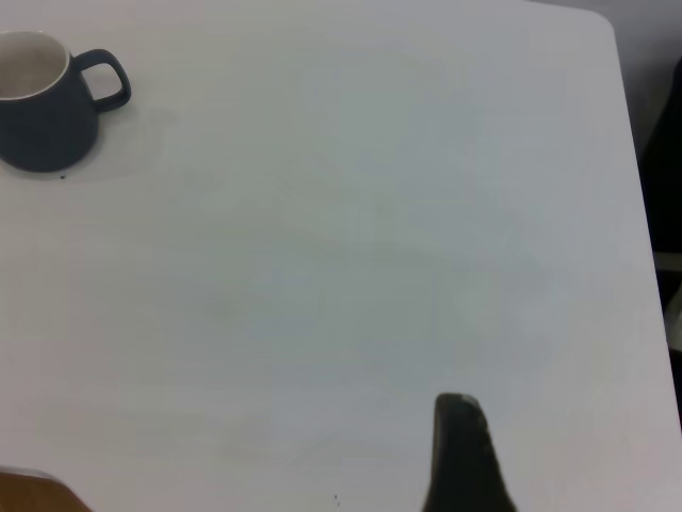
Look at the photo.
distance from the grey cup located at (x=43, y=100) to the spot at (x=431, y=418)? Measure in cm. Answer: 37.2cm
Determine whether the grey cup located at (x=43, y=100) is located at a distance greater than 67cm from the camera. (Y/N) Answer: N
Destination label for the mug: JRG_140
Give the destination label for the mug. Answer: JRG_140
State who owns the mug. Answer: Can't tell from the photo.
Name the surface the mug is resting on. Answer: A white tabletop.
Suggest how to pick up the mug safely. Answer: Grip it by the handle and keep it upright in case there is liquid inside.
